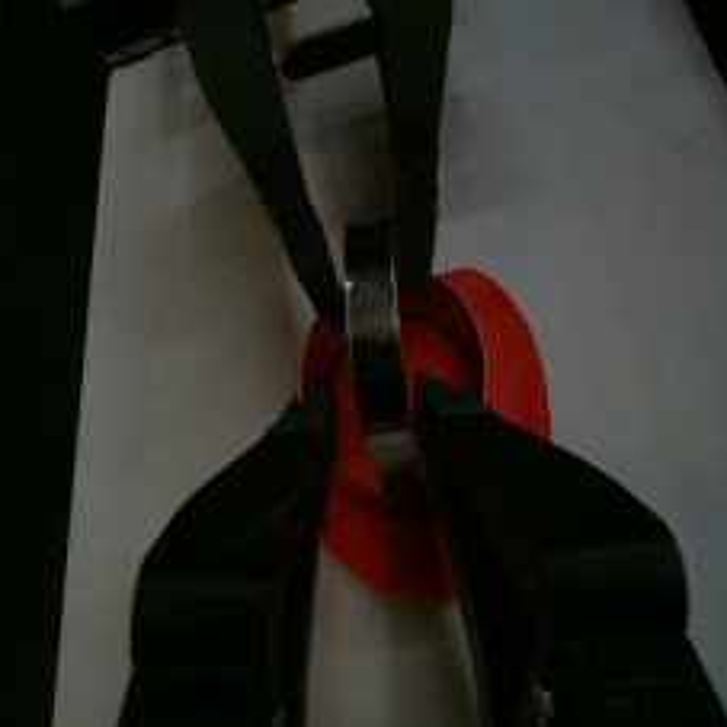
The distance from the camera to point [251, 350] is 7 inches.
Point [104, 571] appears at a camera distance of 7 inches.
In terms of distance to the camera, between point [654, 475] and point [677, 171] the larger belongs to point [677, 171].
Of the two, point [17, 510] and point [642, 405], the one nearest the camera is point [642, 405].
